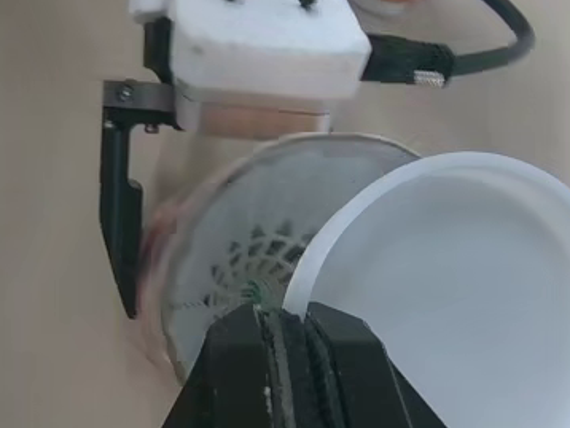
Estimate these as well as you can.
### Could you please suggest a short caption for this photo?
Robot gripper at work over a tabletop

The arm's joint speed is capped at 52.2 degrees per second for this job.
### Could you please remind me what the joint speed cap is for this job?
The joint speed is capped at 52.2 degrees per second.

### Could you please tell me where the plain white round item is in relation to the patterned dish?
The plain white round item is above the patterned dish, partly covering it.

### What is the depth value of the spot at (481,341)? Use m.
roughly 0.13 m

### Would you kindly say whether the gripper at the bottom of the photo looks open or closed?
Closed, or nearly so

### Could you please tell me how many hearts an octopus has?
Three hearts

